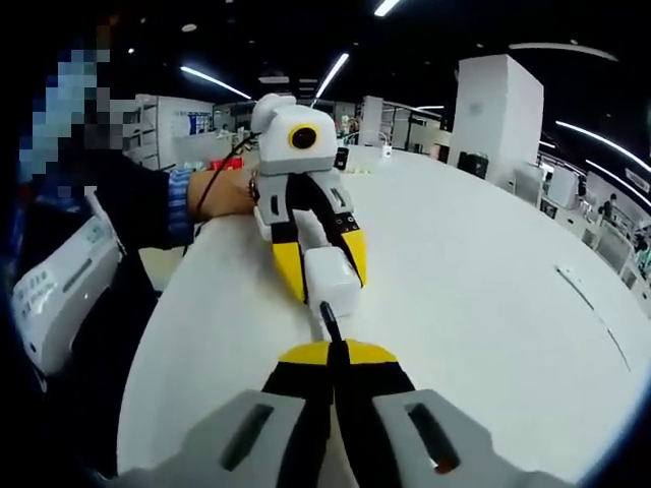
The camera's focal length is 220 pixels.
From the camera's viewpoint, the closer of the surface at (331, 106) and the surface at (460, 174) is the surface at (460, 174).
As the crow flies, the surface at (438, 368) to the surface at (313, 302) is 4.1 inches.
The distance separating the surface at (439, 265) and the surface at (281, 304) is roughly 7.1 inches.
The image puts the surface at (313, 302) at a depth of 6.0 inches.
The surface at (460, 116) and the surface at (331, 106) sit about 171.9 inches from each other.
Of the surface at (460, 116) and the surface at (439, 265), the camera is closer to the surface at (439, 265).
